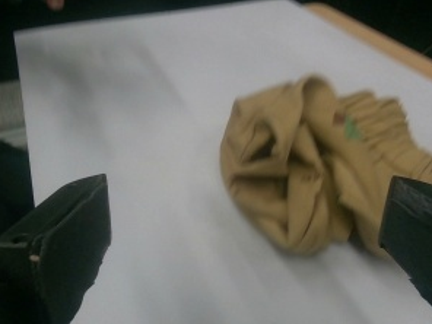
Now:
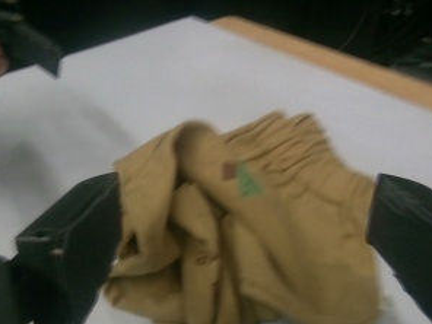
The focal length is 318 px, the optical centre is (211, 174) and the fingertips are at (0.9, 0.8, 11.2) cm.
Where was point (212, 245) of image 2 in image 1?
[319, 167]
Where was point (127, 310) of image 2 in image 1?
[242, 204]
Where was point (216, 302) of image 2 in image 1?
[314, 208]
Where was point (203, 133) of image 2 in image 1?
[320, 87]
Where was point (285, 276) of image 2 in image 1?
[369, 202]
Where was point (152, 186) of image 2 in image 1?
[284, 115]
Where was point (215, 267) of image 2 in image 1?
[319, 183]
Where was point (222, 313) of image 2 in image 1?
[317, 217]
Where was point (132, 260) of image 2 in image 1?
[261, 162]
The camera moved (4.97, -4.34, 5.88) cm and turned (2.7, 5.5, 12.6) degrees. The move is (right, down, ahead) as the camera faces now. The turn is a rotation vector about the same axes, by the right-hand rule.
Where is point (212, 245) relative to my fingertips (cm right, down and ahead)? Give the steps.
Same point in image 1: (319, 167)
Lens distortion: small
Without the rotation = (319, 167) rotated by (-2.7, -5.5, -12.6) degrees = (284, 162)
Parallax in y = 162 - 245 = -83 px
Pixels from centre = 162 - 174 = -12 px
Depth = (focal length * move down - pixels from centre * move ahead) / parallax = (318 * (-4.34) - (-12) * 5.88) / (-83) = (-1380.12 - (-70.56)) / (-83) = -1309.56 / (-83) = 15.8 cm
Right of the camera = (x - centre x) * depth / focal length = (212 - 211) * 15.8 / 318 = 0.0 cm
Down from the camera = (y - centre y) * depth / focal length = (245 - 174) * 15.8 / 318 = 3.5 cm
Offset = (right, down, depth) - fingertips = (0.0, 3.5, 15.8) - (0.9, 0.8, 11.2) = (-0.9, 2.7, 4.6) cm
If I closed now, would that point be between the fingertips? no
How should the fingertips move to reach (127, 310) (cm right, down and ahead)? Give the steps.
Same point in image 1: (242, 204)
Lens distortion: small
Without the rotation = (242, 204) rotated by (-2.7, -5.5, -12.6) degrees = (219, 215)
Parallax in y = 215 - 310 = -95 px
Pixels from centre = 215 - 174 = 41 px
Depth = (focal length * move down - pixels from centre * move ahead) / parallax = (318 * (-4.34) - 41 * 5.88) / (-95) = (-1380.12 - 241.08) / (-95) = -1621.2 / (-95) = 17.1 cm
Right of the camera = (x - centre x) * depth / focal length = (127 - 211) * 17.1 / 318 = -4.5 cm
Down from the camera = (y - centre y) * depth / focal length = (310 - 174) * 17.1 / 318 = 7.3 cm
Offset = (right, down, depth) - fingertips = (-4.5, 7.3, 17.1) - (0.9, 0.8, 11.2) = (-5.4, 6.5, 5.9) cm
If I closed now, would that point be between the fingertips? no
